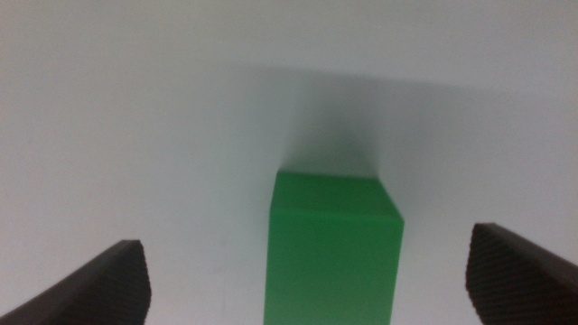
Along the camera's viewing axis, point (10, 82) is 18.4 centimeters out.
The distance from point (126, 141) to point (10, 82) is 5.7 centimeters.
Point (354, 102) is at a depth of 18.6 centimeters.
